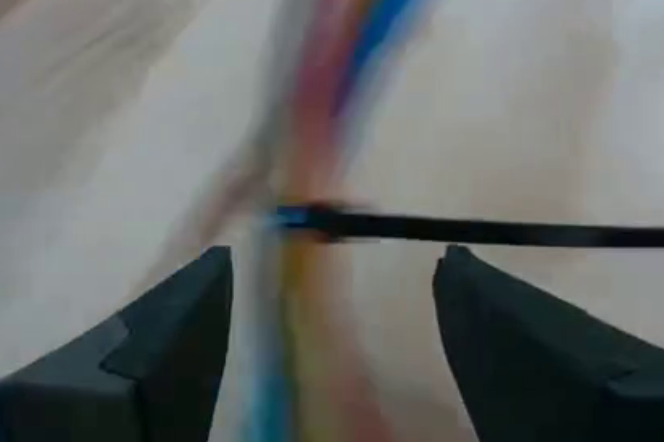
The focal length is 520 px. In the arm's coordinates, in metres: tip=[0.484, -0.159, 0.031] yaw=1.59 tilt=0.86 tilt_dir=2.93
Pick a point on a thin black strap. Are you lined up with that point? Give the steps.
Thin black strap: at (321, 218)
Going straight down, the gripper lands at: (289, 307)
Error right in the picture ≈ 0.009 m
Error up in the picture ≈ 0.026 m
Picture right, in the arm's axes = (cos(yaw), sin(yaw)) = (cos(1.59), sin(1.59)) = (-0.019, 1.000)
Picture up, in the arm's axes = (-sin(yaw), cos(yaw)) = (-1.000, -0.019)
Move = error right × picture right + error up × picture up = 0.009 × (-0.019, 1.000) + 0.026 × (-1.000, -0.019) = (-0.026, 0.009) m
New position = tip + move = (0.484, -0.159) + (-0.026, 0.009) = (0.458, -0.150) m
Length of the move = √((-0.026)² + 0.009²) = 0.028 m
Lined up (within 0.02 m)? 0.028 ≥ 0.02, so no
